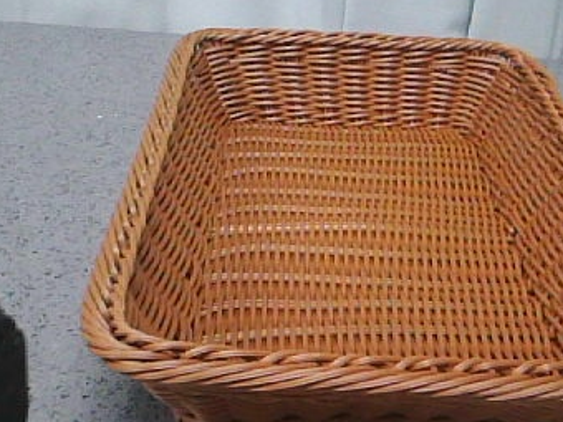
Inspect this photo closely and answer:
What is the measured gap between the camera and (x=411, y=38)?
1.823ft

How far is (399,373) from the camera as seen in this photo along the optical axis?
0.276 meters

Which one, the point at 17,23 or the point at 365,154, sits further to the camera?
the point at 17,23

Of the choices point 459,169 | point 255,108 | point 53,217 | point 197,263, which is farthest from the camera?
point 255,108

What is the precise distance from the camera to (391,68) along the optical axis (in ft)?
1.820

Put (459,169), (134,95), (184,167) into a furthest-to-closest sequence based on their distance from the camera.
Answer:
(134,95) > (459,169) > (184,167)

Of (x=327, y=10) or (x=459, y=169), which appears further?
(x=327, y=10)

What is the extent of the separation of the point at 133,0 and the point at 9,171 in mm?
269

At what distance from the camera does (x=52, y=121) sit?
22.48 inches

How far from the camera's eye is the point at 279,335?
1.226ft

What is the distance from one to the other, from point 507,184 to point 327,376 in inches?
9.73

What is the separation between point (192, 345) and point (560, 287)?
0.201m

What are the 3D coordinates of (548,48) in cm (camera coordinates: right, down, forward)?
(24.8, -15.0, 73.6)

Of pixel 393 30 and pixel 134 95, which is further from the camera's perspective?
pixel 393 30

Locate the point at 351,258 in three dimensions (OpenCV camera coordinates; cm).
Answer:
(3.7, 2.5, 42.9)

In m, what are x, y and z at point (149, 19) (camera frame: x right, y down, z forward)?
(-0.117, -0.172, 0.733)

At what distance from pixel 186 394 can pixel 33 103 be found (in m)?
0.365

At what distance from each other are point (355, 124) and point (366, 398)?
0.311 m

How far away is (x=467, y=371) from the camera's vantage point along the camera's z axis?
281 mm

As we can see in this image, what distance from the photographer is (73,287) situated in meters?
0.415

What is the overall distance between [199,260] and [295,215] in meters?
0.075

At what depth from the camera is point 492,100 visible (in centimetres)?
54.2

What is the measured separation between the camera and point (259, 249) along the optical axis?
1.415ft
